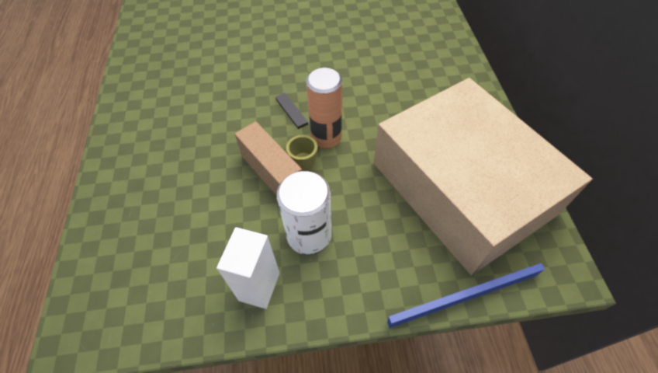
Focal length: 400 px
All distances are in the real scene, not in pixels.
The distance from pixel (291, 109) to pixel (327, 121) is 128 millimetres.
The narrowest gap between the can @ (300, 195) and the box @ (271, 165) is 34 millimetres.
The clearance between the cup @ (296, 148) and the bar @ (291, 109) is 53 millimetres.
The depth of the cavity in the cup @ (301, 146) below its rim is 35 millimetres.
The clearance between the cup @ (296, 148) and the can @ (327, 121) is 14 millimetres.
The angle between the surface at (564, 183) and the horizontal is 0 deg.
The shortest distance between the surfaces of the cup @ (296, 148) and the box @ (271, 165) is 7 millimetres.
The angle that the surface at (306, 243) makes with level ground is 90 deg.
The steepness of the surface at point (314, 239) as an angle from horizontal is 90 deg.
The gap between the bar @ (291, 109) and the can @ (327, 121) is 19 millimetres.
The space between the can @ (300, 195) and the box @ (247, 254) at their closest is 38 millimetres.
